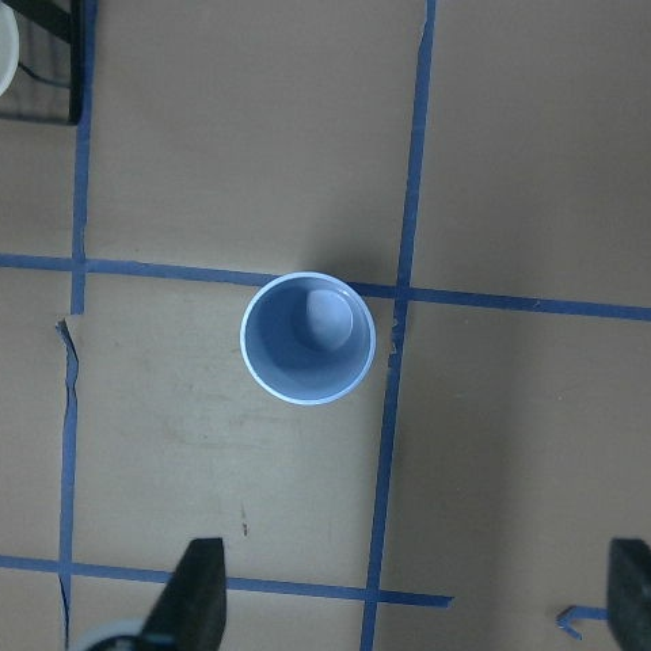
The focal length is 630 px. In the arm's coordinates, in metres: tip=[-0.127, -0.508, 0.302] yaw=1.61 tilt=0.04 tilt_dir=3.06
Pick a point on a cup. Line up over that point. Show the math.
Cup: pixel (307, 338)
Spot straight below the gripper: (381, 374)
Gap right in the picture ≈ -0.055 m
Gap up in the picture ≈ 0.028 m
Picture right, in the arm's axes = (cos(yaw), sin(yaw)) = (cos(1.61), sin(1.61)) = (-0.039, 0.999)
Picture up, in the arm's axes = (-sin(yaw), cos(yaw)) = (-0.999, -0.039)
Move = gap right × picture right + gap up × picture up = -0.055 × (-0.039, 0.999) + 0.028 × (-0.999, -0.039) = (-0.026, -0.056) m
New position = tip + move = (-0.127, -0.508) + (-0.026, -0.056) = (-0.153, -0.564) m
Length of the move = √((-0.026)² + (-0.056)²) = 0.062 m
Lined up already (within 0.02 m)? 0.062 ≥ 0.02, so no
